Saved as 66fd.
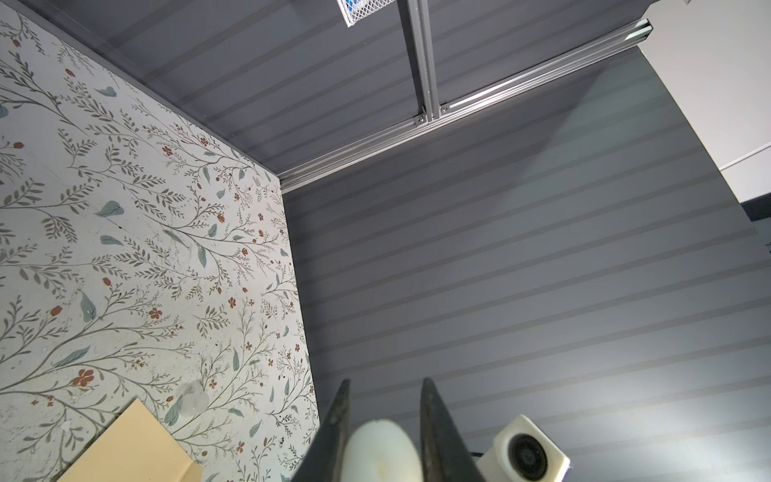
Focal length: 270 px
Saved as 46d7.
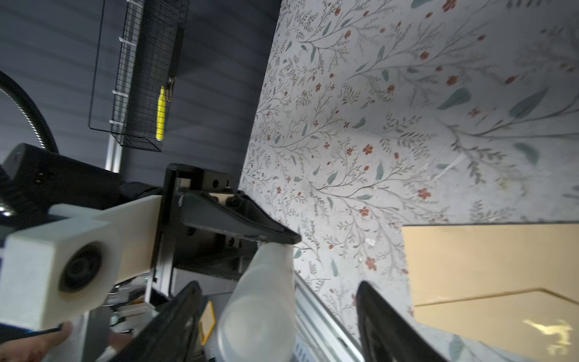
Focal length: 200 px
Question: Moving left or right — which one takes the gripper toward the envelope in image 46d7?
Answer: Right.

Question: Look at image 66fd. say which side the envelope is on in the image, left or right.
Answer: Left.

